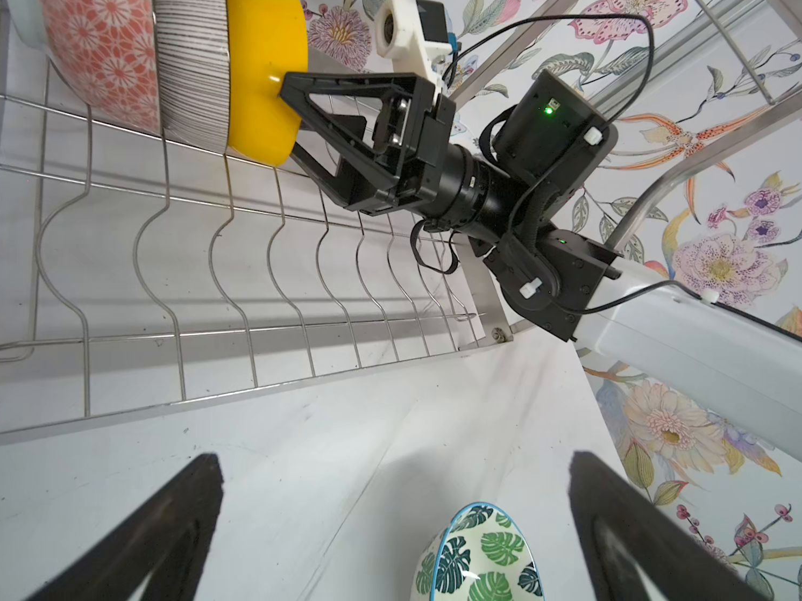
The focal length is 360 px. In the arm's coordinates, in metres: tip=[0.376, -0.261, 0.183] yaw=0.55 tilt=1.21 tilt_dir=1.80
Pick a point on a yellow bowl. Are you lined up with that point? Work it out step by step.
Yellow bowl: pixel (259, 68)
Where the gripper would land if lowered straight down: (198, 513)
Gap right in the image ~ -0.061 m (measured in the arm's xy plane; from this camera angle, the point appears right of the landing spot)
Gap up in the image ~ 0.198 m
Image right, in the arm's axes = (cos(yaw), sin(yaw)) = (cos(0.55), sin(0.55)) = (0.853, 0.523)
Image up, in the arm's axes = (-sin(yaw), cos(yaw)) = (-0.523, 0.853)
Move = gap right * image right + gap up * image up = -0.061 * (0.853, 0.523) + 0.198 * (-0.523, 0.853) = (-0.156, 0.137) m
New position = tip + move = (0.376, -0.261) + (-0.156, 0.137) = (0.220, -0.124) m
Length of the move = sqrt((-0.156)**2 + 0.137**2) = 0.208 m
Lined up (within 0.02 m)? 0.208 >= 0.02, so no
